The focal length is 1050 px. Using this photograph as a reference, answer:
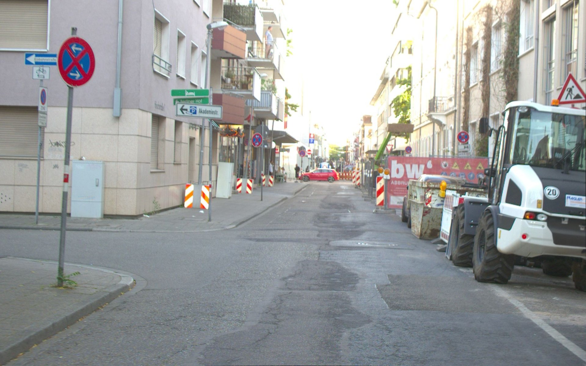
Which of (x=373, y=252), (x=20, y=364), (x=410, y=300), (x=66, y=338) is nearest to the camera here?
(x=20, y=364)

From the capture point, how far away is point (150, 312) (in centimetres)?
1195

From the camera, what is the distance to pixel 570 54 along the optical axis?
31134 mm

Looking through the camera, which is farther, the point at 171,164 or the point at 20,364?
the point at 171,164

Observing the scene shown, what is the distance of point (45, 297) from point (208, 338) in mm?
3193

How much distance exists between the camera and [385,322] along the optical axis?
37.3 feet

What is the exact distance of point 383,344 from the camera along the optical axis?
987 cm

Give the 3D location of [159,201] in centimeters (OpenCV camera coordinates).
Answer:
(-356, 60, 2828)

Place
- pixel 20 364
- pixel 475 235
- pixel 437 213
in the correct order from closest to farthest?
pixel 20 364
pixel 475 235
pixel 437 213

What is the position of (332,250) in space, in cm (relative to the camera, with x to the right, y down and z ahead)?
(82, 140, 2072)

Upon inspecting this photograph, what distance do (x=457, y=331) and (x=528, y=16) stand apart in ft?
97.3

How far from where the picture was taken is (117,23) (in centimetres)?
2639

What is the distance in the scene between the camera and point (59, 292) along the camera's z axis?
1278 cm

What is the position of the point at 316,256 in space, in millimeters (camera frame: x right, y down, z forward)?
(475, 1411, 19086)

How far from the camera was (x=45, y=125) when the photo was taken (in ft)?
87.8

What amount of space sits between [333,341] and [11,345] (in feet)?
9.69

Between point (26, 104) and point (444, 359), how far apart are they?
19.4m

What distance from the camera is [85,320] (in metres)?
10.9

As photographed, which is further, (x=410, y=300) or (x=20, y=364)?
(x=410, y=300)

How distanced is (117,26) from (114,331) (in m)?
16.9

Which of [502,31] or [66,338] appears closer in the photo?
[66,338]

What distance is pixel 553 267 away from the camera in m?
14.0

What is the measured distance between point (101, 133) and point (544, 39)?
16.4 meters
